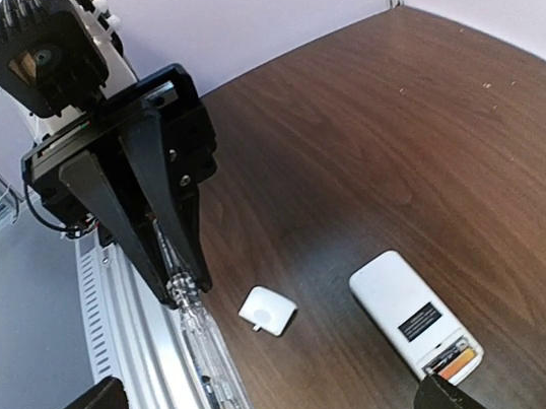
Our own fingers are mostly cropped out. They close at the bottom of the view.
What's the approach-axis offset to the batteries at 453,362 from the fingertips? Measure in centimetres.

10.2

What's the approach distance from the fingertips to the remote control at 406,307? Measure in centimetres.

15.2

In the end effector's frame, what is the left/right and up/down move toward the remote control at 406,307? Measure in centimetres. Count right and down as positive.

[11.5, 8.8]

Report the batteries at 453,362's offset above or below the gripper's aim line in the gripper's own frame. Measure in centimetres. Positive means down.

11.0

